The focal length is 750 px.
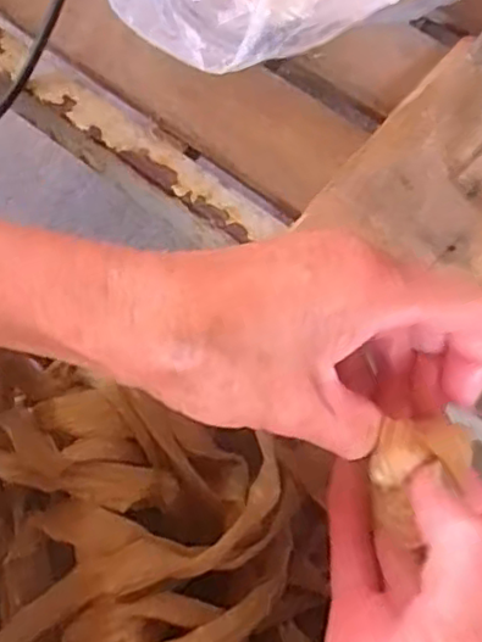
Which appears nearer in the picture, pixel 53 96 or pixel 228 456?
pixel 53 96

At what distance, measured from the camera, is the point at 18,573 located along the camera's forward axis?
46.3cm

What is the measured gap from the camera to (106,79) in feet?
1.17

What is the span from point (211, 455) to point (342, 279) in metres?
0.26

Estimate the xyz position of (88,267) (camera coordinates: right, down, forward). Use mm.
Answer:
(-44, -16, 213)

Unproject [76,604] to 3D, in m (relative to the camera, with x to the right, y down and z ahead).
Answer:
(-0.083, 0.139, 0.396)

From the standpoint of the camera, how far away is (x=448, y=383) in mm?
264

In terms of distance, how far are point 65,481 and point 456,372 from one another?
0.22m

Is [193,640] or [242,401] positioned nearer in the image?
[242,401]

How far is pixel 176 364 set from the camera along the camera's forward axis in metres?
0.21

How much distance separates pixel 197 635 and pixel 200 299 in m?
0.24

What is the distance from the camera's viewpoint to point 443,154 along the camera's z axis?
34.3cm

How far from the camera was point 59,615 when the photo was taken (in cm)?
40.3

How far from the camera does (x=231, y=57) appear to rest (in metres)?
0.33

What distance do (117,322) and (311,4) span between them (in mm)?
200

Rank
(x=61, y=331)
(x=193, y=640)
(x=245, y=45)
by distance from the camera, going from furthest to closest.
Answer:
(x=193, y=640)
(x=245, y=45)
(x=61, y=331)

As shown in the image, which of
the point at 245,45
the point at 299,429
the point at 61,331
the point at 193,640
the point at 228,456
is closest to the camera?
the point at 61,331

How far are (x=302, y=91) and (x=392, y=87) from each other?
4.6 centimetres

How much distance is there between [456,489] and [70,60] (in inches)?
10.27

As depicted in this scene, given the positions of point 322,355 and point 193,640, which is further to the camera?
point 193,640

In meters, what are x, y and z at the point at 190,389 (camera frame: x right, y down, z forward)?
(-0.014, 0.018, 0.215)

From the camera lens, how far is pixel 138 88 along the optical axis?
13.97 inches

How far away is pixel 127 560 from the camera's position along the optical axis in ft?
1.28
